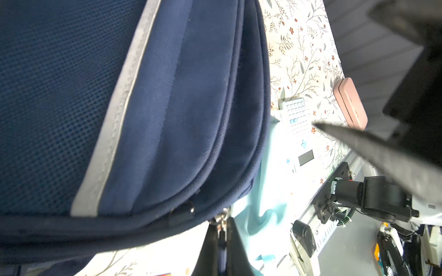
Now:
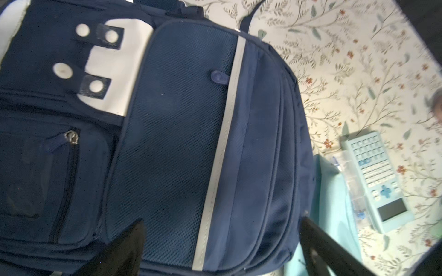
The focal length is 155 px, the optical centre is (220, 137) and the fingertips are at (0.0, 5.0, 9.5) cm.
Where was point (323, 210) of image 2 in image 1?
[265, 153]
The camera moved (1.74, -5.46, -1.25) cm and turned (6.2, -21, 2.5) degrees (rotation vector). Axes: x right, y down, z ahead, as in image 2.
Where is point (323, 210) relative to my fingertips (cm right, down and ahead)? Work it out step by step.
Same point in image 1: (265, 153)
Lens distortion: small, but non-square pixels can throw off triangulation
Estimated depth ≈ 23.4 cm
Right of the camera ≈ 15.5 cm
Down from the camera ≈ 10.4 cm
Offset = (right, down, depth) - fingertips = (15.5, 10.4, 23.4) - (0.0, 5.0, 9.5) = (15.5, 5.4, 13.9) cm
If I closed now, would that point be between the fingertips? no
